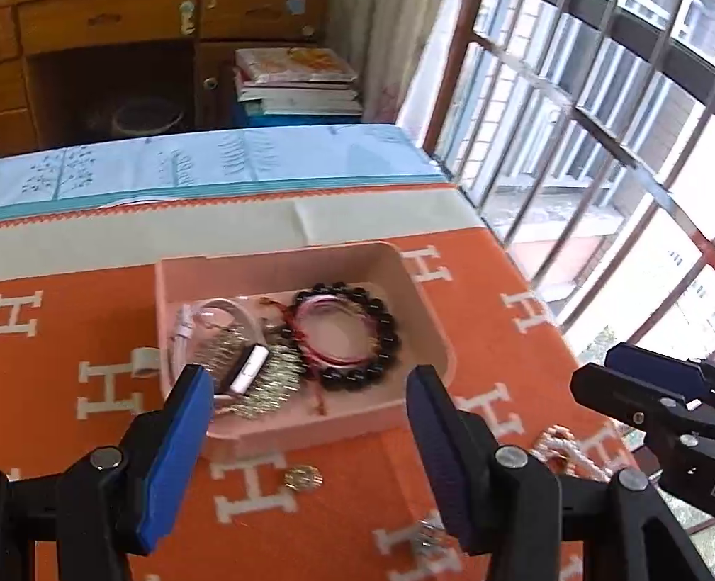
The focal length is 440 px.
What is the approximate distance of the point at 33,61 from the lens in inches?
31.64

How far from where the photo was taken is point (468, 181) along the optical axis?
1.070 m

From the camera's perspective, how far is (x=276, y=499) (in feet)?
0.762

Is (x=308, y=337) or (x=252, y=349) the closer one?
(x=252, y=349)

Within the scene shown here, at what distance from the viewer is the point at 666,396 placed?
0.447ft

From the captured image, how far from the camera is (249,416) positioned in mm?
253

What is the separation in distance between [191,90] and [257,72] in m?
0.589

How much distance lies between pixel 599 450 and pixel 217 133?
0.505 metres

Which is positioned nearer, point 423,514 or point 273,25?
point 423,514

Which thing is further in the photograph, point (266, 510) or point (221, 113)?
point (221, 113)

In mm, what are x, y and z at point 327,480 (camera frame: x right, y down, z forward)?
(-16, 116, 247)

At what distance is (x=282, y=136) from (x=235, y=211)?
15.2 centimetres

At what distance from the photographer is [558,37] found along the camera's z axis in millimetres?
665

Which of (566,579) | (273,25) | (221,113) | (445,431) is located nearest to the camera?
(445,431)

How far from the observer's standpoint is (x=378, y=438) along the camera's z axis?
0.272m

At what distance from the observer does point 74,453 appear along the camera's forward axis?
0.213m

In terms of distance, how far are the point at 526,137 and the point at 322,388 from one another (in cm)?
79.5

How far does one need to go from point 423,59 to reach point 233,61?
57.1 centimetres

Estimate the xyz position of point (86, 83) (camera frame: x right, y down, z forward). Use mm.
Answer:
(-851, -651, 1070)

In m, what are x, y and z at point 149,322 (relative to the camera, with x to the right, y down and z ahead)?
(-0.148, 0.025, 0.288)

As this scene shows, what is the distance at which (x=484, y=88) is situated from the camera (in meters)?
0.912

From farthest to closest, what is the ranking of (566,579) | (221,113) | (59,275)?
(221,113) > (59,275) > (566,579)

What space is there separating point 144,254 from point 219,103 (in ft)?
3.068
